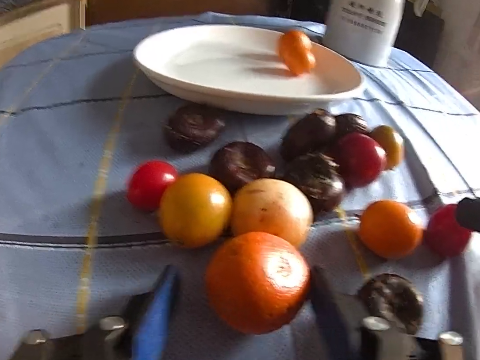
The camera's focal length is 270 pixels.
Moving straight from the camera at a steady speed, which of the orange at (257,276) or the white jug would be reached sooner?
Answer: the orange
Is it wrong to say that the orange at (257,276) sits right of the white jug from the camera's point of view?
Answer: yes
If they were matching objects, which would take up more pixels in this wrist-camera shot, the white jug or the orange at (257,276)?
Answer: the orange
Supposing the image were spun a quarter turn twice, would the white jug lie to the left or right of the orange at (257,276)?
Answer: left
